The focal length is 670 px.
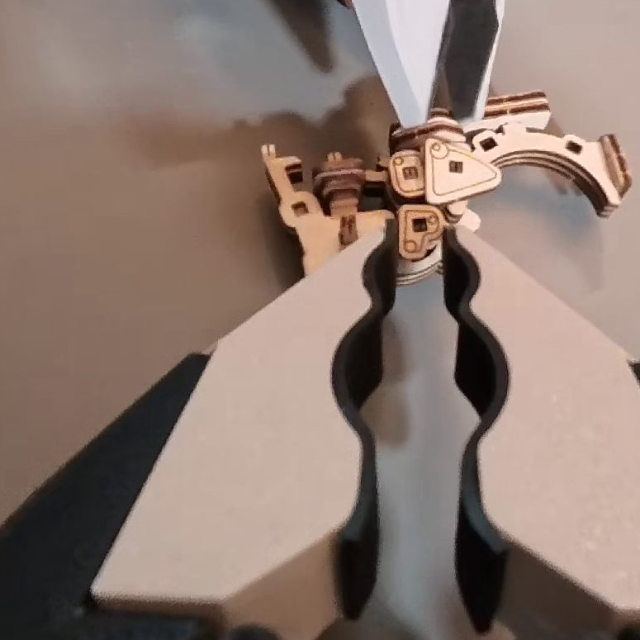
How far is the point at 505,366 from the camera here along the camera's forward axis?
91mm

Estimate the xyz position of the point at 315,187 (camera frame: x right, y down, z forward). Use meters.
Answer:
(0.000, -0.032, 0.161)

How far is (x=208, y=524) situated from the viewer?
75 millimetres

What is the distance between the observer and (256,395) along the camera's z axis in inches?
3.58

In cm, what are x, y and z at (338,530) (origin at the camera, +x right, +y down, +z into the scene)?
(0.3, 2.2, 7.2)

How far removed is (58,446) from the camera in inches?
6.51

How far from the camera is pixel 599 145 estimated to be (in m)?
0.162

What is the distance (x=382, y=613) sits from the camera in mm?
154

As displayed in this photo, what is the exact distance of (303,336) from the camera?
100 millimetres

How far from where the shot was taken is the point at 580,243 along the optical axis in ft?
0.570

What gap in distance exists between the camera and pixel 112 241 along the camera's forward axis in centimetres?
17.7
